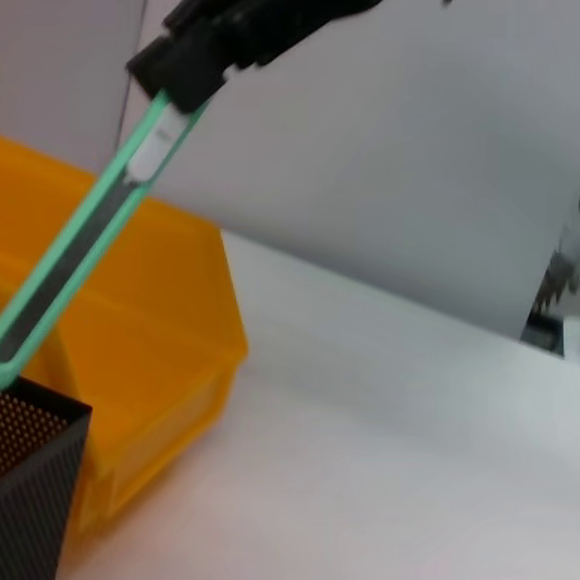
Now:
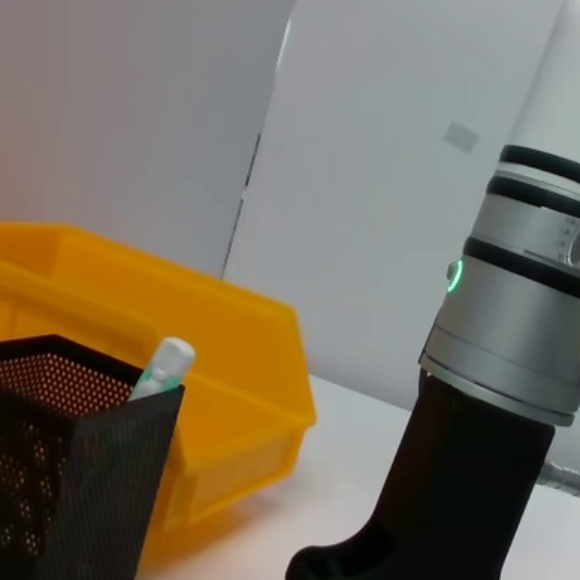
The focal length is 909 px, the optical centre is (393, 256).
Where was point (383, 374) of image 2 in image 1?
[311, 231]
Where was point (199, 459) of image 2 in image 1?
[115, 451]
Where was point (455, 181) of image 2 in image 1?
[391, 15]
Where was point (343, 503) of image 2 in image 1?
[279, 419]
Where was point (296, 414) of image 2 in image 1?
[225, 349]
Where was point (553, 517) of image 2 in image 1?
[498, 404]
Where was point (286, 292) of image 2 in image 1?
[198, 139]
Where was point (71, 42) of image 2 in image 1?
out of view
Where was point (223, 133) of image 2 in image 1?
out of view
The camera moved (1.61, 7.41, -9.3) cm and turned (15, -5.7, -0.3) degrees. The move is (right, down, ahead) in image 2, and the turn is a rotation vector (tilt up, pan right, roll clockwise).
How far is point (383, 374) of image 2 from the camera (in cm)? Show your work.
Same point in image 1: (311, 231)
Lens distortion: small
With the camera's turn undone = (311, 231) rotated by (-15, 5.7, 0.3) degrees = (401, 473)
Parallax in y = 473 − 374 = 99 px
Pixels from centre = 473 − 256 = 217 px
Depth = (focal length × move down − pixels from centre × move ahead) ÷ parallax = (909 × 7.41 − 217 × (-9.3)) ÷ 99 = (6735.69 − (-2018.1)) ÷ 99 = 8753.79 ÷ 99 = 88.4 cm
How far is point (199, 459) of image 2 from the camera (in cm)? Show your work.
Same point in image 1: (115, 451)
Lens distortion: small
With the camera's turn undone = (115, 451) rotated by (-15, 5.7, 0.3) degrees = (188, 711)
Parallax in y = 711 − 459 = 252 px
Pixels from centre = 711 − 256 = 455 px
Depth = (focal length × move down − pixels from centre × move ahead) ÷ parallax = (909 × 7.41 − 455 × (-9.3)) ÷ 252 = (6735.69 − (-4231.5)) ÷ 252 = 10967.19 ÷ 252 = 43.5 cm
